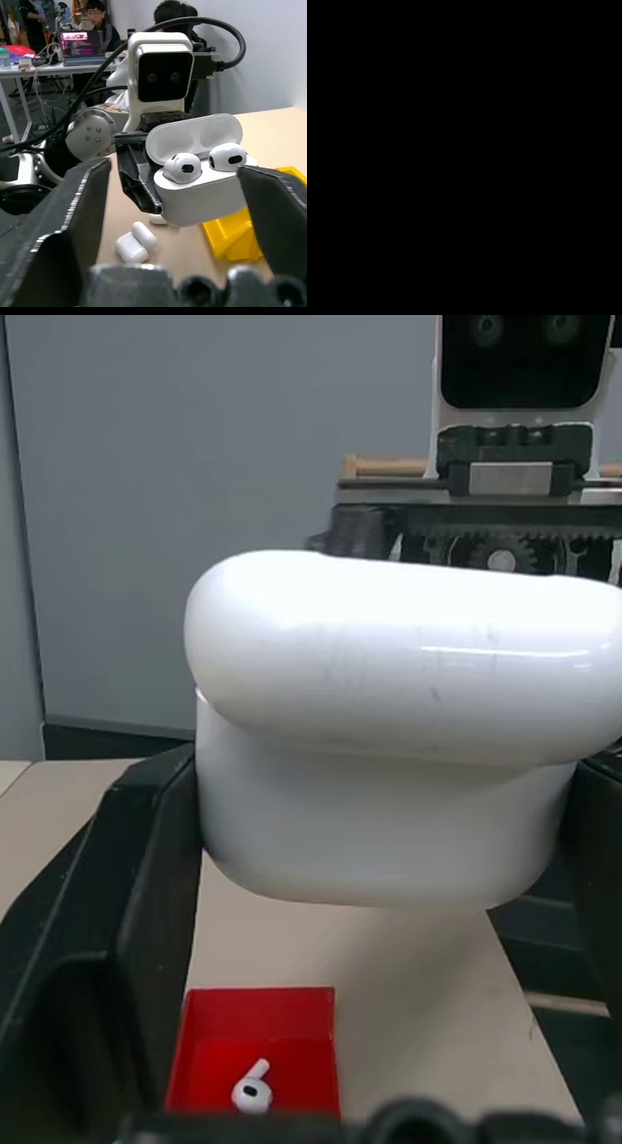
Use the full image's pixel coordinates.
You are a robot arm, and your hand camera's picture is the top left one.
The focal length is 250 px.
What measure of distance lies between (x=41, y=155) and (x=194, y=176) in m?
0.256

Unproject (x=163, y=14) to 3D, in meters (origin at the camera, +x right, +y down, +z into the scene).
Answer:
(0.055, -0.767, 1.387)

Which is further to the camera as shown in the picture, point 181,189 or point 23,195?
point 23,195

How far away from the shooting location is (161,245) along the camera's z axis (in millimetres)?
363

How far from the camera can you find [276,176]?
0.078 meters

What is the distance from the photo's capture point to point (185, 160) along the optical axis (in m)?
0.117

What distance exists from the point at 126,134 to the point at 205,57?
9.2 cm

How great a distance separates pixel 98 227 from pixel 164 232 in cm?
32.2

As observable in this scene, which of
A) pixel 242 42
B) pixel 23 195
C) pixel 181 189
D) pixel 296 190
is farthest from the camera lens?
pixel 23 195

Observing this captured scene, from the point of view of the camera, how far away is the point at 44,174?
0.316 meters

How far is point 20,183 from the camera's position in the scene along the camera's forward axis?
31.0 cm

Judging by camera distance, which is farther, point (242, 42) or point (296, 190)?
point (242, 42)

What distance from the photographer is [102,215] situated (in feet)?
0.287

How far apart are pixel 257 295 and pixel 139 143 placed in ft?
0.442

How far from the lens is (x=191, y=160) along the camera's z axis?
0.387 ft

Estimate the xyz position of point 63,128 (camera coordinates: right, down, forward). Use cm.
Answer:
(-10.3, -2.9, 29.2)

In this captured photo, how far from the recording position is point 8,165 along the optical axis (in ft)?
1.035
